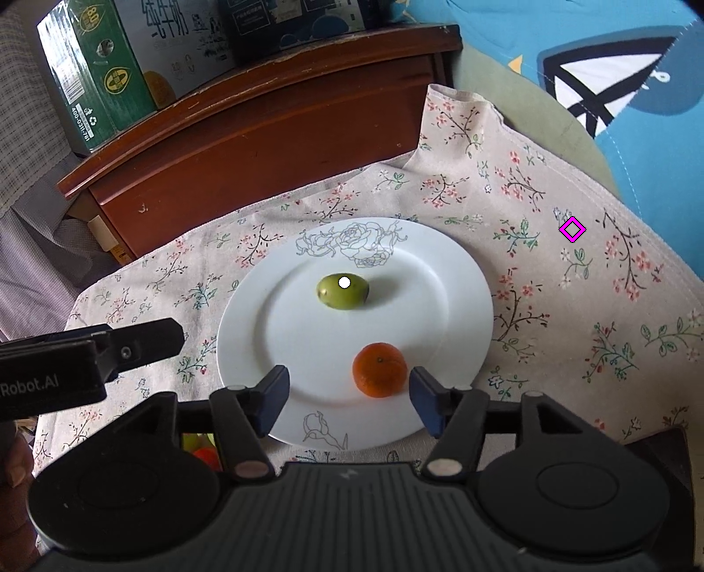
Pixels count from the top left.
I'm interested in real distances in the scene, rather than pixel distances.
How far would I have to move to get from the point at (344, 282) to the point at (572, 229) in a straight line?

16.9 cm

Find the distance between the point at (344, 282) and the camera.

23.4 cm

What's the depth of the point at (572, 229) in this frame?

18.4 cm

